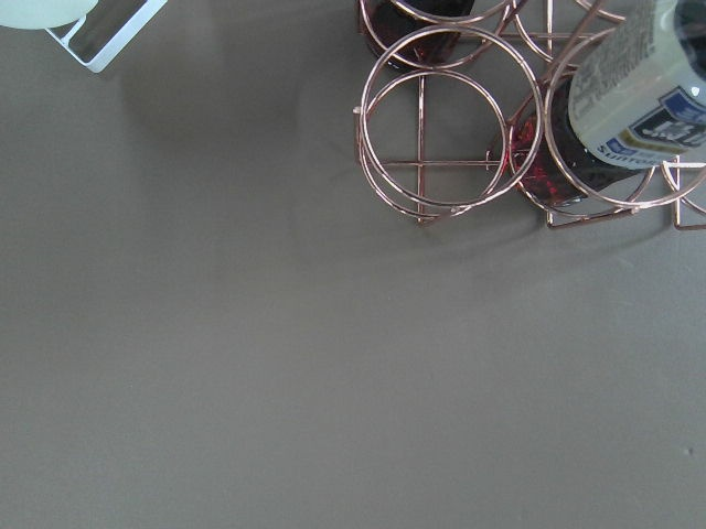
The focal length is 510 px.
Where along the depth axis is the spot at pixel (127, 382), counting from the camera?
35.9 centimeters

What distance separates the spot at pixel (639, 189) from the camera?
29.2 centimeters

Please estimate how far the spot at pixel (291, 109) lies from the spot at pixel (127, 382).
22.3 centimeters

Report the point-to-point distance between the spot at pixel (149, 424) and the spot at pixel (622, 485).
33.2 centimeters

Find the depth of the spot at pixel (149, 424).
35.9 centimeters

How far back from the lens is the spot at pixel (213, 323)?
35.9 centimeters

